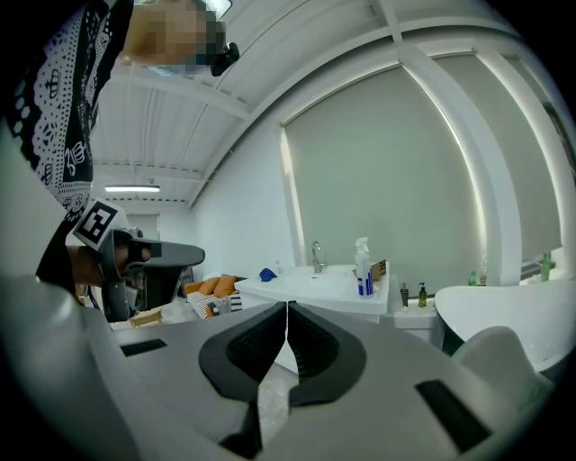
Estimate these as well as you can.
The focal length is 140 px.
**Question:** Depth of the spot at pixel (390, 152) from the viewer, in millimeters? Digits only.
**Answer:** 832

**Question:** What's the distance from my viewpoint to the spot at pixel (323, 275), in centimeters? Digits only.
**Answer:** 98.5

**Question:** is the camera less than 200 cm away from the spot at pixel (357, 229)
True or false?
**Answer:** true

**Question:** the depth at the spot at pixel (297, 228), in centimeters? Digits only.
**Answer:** 139.7

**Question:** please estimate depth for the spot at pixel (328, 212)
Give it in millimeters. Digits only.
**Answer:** 1222

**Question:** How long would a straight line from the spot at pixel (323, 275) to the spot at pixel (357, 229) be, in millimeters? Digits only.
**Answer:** 479

